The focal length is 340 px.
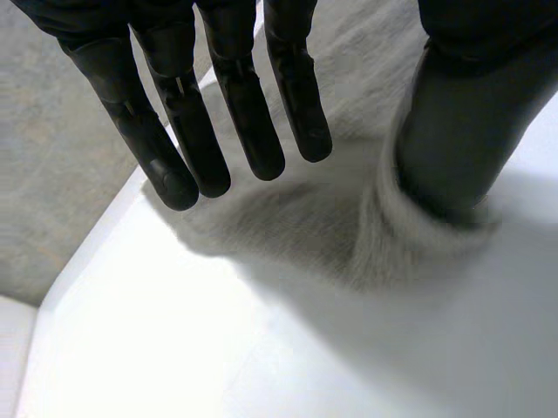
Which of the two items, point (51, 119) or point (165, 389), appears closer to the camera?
point (165, 389)

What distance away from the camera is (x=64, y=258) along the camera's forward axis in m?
0.592

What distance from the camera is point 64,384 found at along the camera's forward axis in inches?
13.95

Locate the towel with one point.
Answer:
[306, 218]

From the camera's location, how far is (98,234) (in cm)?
54.3

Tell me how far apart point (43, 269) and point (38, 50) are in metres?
0.352

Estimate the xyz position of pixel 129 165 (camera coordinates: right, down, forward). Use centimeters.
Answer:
(-26.9, -8.4, 61.0)

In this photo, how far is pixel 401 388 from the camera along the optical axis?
6.16 inches

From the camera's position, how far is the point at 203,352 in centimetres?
24.5

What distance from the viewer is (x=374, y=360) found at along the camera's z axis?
170mm

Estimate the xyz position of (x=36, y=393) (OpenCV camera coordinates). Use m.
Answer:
(-0.281, 0.210, 0.392)

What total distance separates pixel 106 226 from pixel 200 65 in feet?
1.097

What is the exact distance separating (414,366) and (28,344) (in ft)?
1.788

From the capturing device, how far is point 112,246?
17.99 inches

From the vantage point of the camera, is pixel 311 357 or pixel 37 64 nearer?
pixel 311 357

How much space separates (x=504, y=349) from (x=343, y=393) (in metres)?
0.076

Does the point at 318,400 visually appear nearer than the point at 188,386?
Yes

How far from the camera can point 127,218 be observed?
47.6 centimetres
